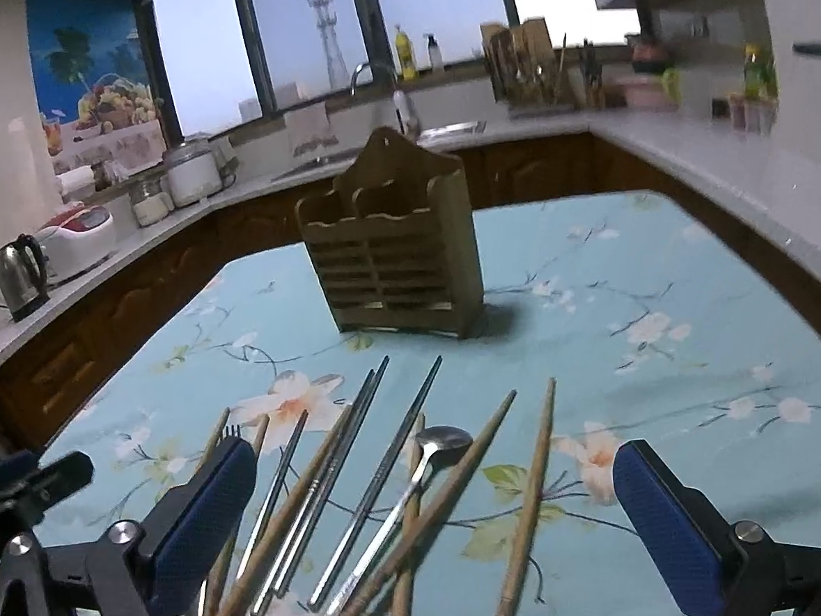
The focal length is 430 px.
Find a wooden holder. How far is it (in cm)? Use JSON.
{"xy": [393, 264], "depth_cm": 36.8}
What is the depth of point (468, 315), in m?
0.384
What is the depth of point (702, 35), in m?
1.098
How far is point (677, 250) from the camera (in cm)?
42.8
